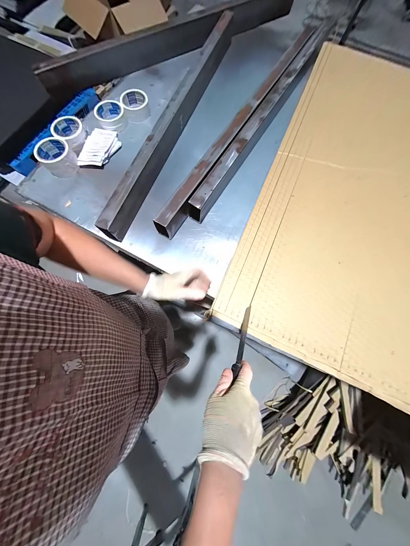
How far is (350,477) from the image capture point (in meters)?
1.103

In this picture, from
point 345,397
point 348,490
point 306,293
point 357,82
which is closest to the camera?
point 306,293

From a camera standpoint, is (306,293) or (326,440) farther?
(326,440)

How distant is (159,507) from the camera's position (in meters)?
1.028

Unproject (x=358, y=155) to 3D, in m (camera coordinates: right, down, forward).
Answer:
(0.444, -0.341, 0.517)

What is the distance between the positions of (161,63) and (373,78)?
30.38 inches

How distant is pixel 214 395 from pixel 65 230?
390 mm

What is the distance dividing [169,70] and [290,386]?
188.8 centimetres

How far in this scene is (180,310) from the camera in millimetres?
1342

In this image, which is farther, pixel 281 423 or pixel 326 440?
pixel 281 423

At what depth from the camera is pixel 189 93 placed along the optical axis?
1.984 feet

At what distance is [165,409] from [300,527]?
1.309 m

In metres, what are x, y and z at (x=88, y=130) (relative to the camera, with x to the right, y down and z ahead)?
(-0.406, -0.496, 0.622)

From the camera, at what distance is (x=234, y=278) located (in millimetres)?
416

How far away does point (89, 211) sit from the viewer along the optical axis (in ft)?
1.830

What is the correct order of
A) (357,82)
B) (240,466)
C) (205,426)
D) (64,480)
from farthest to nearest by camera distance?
(357,82)
(205,426)
(240,466)
(64,480)

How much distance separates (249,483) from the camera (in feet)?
5.344

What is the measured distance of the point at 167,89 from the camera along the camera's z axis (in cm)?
72.6

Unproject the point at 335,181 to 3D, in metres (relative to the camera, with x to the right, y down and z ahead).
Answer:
(0.360, -0.252, 0.493)

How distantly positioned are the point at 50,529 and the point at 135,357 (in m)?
0.169

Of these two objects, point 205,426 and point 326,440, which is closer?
point 205,426

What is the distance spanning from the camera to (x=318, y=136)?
1.709 ft

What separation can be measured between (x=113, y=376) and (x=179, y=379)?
1.111m
